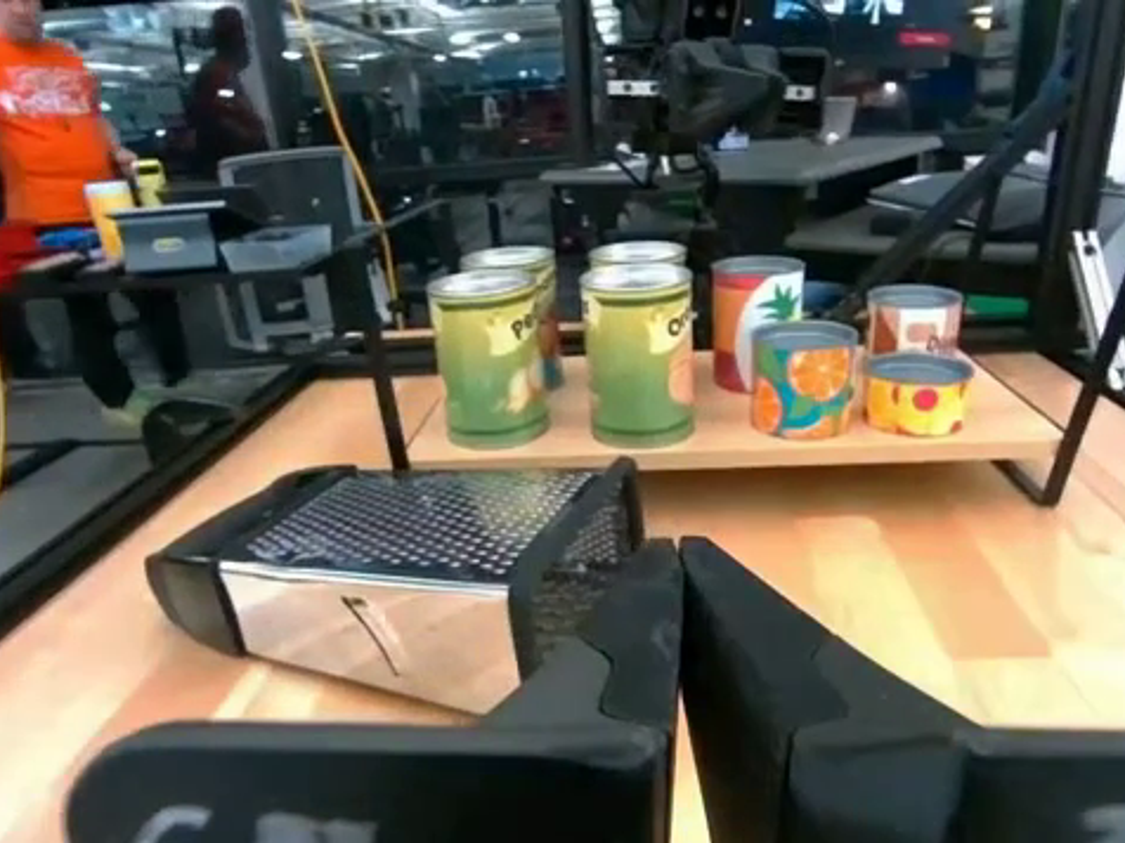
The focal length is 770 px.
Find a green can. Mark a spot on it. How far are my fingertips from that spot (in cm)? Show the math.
Where the fingertips would meet: at (671, 566), depth: about 11.0 cm
Green can: at (636, 296), depth: about 42.3 cm
Ahead = object depth - fingertip depth = 42.3 - 11.0 = 31.3 cm
Right of the fingertips: about 1.0 cm
Down from the fingertips: about -9.4 cm
Total distance = sqrt(ahead^2 + right^2 + down^2) = sqrt(31.3^2 + 1.0^2 + (-9.4)^2) = 32.7 cm
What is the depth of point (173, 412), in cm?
63.5
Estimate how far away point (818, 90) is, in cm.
57.6
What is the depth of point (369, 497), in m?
0.394
